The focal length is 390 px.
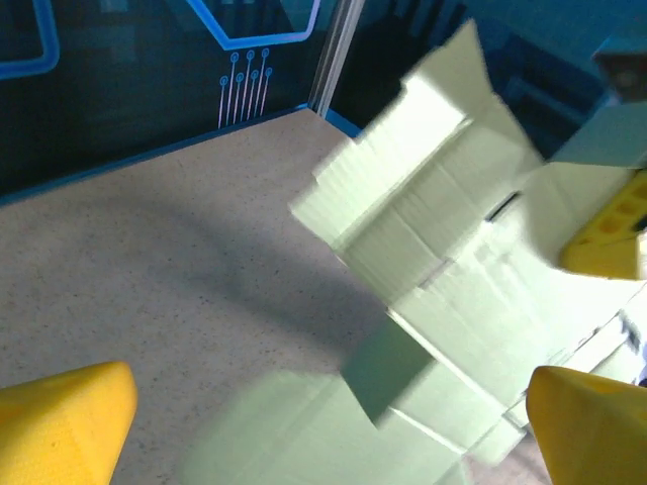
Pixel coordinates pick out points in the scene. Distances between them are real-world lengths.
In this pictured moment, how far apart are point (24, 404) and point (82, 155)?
59.8 centimetres

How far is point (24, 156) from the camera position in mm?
504

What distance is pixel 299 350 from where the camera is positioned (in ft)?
1.548

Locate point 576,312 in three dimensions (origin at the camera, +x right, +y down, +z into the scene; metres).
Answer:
(0.155, 0.043, 0.238)

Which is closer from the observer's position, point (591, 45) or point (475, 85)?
point (475, 85)

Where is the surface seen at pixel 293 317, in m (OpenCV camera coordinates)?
(-0.038, 0.096, 0.501)

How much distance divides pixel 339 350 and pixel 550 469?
0.413 metres

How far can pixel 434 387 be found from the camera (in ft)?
0.715

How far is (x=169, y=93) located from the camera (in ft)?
2.024

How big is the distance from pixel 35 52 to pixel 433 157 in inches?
19.74

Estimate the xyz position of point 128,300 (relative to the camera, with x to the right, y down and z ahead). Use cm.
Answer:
(-22.4, 6.8, 45.0)

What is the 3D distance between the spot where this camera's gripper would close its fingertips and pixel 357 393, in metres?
0.116

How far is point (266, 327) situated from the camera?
47.9 cm

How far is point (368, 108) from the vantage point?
34.69 inches

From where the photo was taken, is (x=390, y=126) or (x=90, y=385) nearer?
(x=90, y=385)

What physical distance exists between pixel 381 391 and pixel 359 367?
0.020 m

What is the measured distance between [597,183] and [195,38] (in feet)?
1.923

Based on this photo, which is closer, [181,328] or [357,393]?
[357,393]

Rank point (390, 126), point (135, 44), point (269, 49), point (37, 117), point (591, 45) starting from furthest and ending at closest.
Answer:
point (269, 49) → point (591, 45) → point (135, 44) → point (37, 117) → point (390, 126)

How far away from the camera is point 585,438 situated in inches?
2.86

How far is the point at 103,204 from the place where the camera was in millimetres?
534

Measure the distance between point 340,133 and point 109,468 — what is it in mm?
822

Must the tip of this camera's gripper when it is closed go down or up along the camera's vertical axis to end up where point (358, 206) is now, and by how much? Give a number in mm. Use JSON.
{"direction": "up", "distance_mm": 49}

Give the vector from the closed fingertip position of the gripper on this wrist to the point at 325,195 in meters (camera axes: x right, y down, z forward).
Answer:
(-0.001, -0.052, 0.060)

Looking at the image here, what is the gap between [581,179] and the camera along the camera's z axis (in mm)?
195

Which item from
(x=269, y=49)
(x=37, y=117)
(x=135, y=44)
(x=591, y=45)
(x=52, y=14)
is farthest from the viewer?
(x=269, y=49)

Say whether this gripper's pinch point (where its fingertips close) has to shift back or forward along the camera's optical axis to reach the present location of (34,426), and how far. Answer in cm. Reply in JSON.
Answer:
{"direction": "back", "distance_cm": 2.9}
